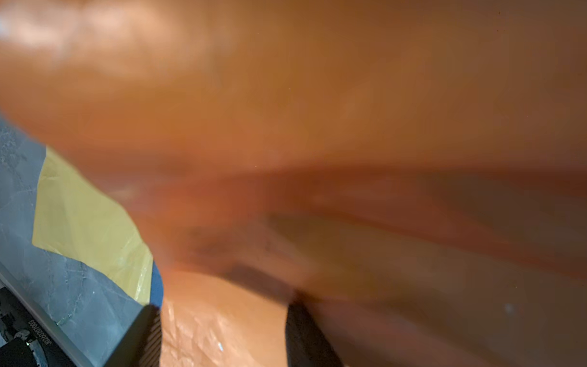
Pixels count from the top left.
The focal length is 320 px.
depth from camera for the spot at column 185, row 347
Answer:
Looks like 4.9 inches.
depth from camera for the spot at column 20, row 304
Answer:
Looks like 14.6 inches.
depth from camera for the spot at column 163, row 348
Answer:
Looks like 5.0 inches.
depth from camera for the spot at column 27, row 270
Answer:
Looks like 13.7 inches.
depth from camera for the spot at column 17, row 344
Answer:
Looks like 13.6 inches.
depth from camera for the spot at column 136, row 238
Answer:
Looks like 9.8 inches.
